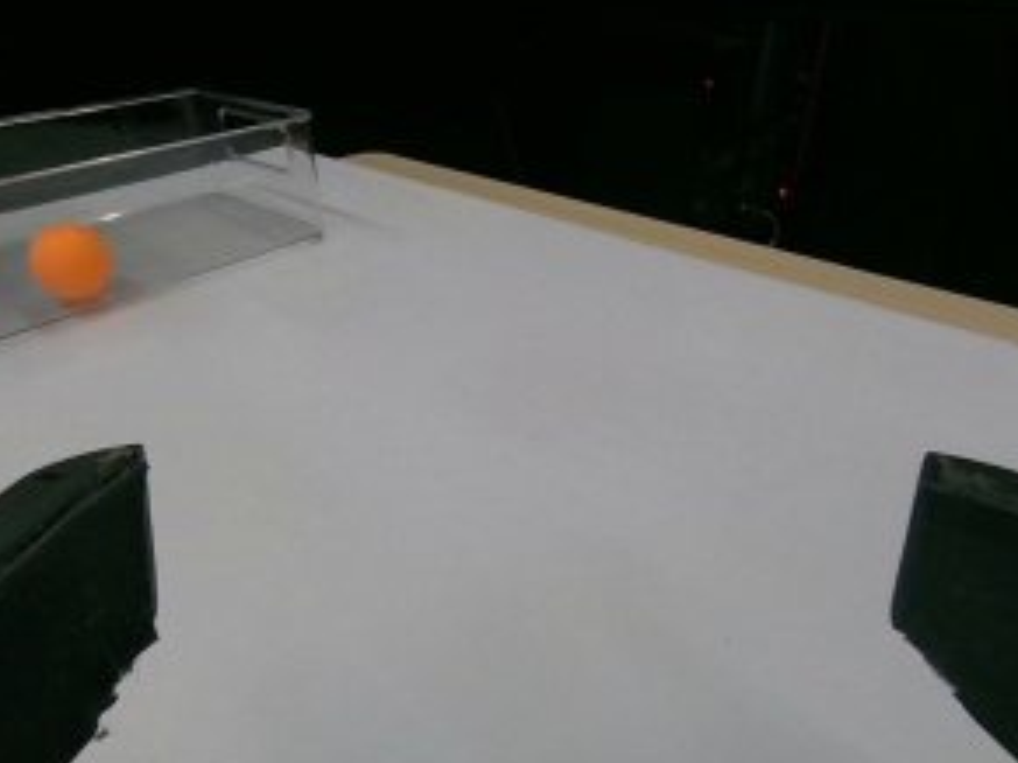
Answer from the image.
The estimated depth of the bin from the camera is 0.430 m.
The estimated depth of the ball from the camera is 0.389 m.
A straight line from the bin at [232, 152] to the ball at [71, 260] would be 0.108 m long.
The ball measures 0.039 m across.
